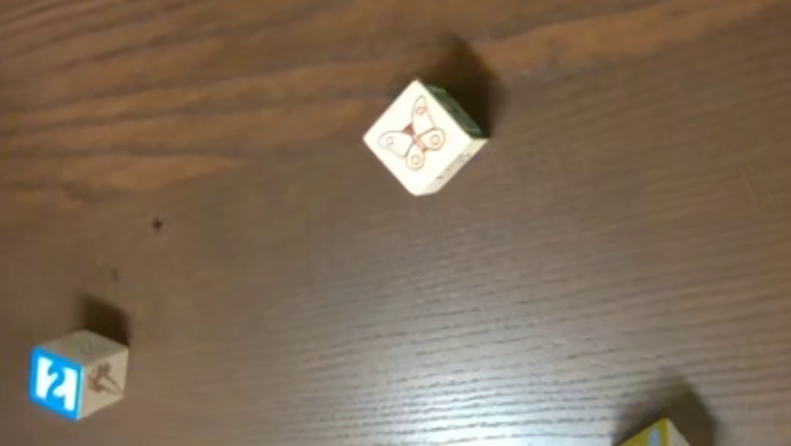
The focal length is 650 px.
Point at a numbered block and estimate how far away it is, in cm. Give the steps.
Pixel: (81, 362)
Edges: (79, 332), (79, 418)
Size in pixels = 418 - 332 = 86 px
Actual size ~ 4.4 cm
Distance from the camera = focal length * actual size / size in pixels = 650 * 4.4 / 86 = 33.3 cm
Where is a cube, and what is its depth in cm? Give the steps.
Pixel: (424, 139)
Edges: (389, 171), (456, 104)
Size in pixels = sqrt((456 - 389)**2 + (171 - 104)**2) = 95 px
Actual size ~ 3.4 cm
Distance from the camera = focal length * actual size / size in pixels = 650 * 3.4 / 95 = 23.3 cm
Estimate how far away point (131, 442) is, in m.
0.344
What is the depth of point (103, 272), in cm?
32.2
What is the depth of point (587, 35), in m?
0.241
